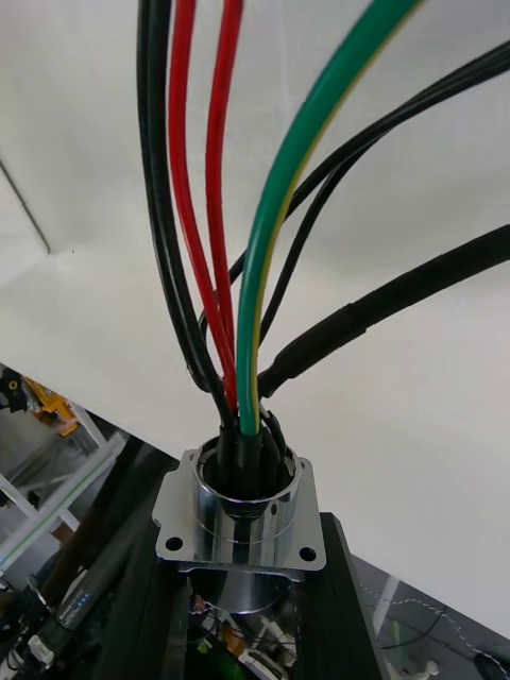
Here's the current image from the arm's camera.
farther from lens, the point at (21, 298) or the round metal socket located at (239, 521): the point at (21, 298)
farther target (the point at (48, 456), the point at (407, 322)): the point at (48, 456)
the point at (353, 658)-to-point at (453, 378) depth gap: 9.0 cm
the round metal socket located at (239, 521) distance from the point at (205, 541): 1.0 cm
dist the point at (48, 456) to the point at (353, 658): 293.8 cm
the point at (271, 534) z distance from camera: 8.8 cm
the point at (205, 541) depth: 8.9 cm
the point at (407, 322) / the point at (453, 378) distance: 2.9 cm
